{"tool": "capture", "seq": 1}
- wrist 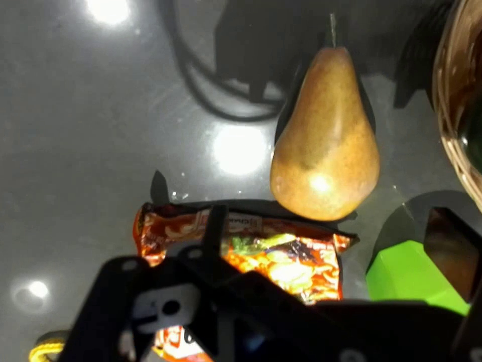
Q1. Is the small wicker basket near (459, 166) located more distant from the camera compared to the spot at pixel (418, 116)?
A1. no

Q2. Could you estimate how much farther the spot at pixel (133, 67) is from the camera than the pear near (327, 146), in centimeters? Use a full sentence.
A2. From the camera, the spot at pixel (133, 67) is more distant than the pear near (327, 146) by 5.1 cm.

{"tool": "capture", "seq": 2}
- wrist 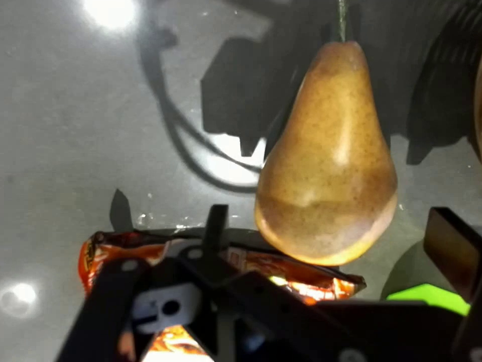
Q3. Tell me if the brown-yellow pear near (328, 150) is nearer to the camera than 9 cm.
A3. no

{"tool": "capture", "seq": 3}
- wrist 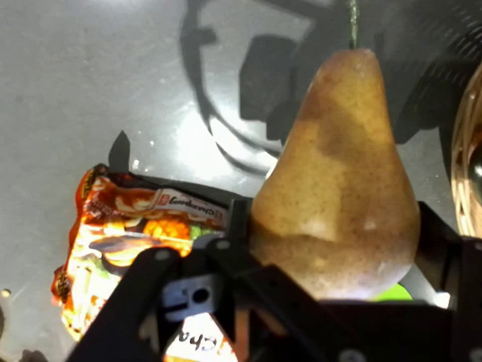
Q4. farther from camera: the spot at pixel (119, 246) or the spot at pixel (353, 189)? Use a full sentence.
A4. Between the spot at pixel (119, 246) and the spot at pixel (353, 189), the more distant from the lens is the spot at pixel (119, 246).

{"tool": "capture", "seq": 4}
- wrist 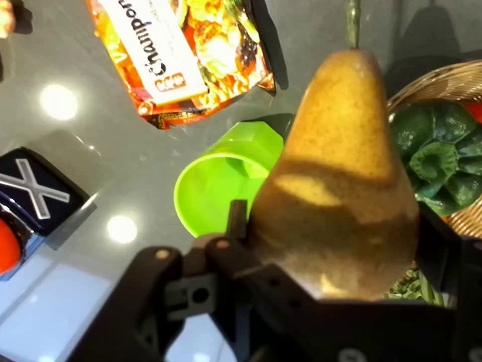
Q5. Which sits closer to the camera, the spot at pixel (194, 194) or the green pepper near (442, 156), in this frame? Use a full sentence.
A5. In the depth comparison of the spot at pixel (194, 194) and the green pepper near (442, 156), the closer one is the green pepper near (442, 156).

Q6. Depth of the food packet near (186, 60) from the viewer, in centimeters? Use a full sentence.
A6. The distance between the lens and the food packet near (186, 60) is 31.8 cm.

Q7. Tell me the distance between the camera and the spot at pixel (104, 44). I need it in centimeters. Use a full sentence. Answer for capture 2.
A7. The z-distance from the camera to the spot at pixel (104, 44) is 20.3 cm.

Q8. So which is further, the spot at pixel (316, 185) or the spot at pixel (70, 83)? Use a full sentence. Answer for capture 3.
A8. Between the spot at pixel (70, 83) and the spot at pixel (316, 185), the one that lies farther from the camera is the spot at pixel (70, 83).

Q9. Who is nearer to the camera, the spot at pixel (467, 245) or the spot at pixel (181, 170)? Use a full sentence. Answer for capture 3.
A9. Looking at the spot at pixel (467, 245) and the spot at pixel (181, 170), the camera sits closer to the spot at pixel (467, 245).

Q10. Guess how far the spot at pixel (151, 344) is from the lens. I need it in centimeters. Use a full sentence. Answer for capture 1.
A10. As far as I can tell, the spot at pixel (151, 344) is 11.3 cm from the camera.

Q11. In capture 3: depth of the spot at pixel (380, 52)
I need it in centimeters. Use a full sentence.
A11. The distance from the camera to the spot at pixel (380, 52) is 21.5 cm.

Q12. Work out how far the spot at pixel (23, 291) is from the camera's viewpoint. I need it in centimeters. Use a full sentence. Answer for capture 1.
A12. Measured from the camera, the spot at pixel (23, 291) is 34.1 cm away.

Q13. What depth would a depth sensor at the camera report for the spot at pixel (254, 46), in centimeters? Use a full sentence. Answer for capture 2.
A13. The distance from the camera to the spot at pixel (254, 46) is 19.6 cm.

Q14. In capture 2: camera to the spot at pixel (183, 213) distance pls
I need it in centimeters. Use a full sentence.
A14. As far as I can tell, the spot at pixel (183, 213) is 23.6 cm from the camera.

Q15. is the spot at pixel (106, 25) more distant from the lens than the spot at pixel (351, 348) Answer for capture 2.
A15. yes

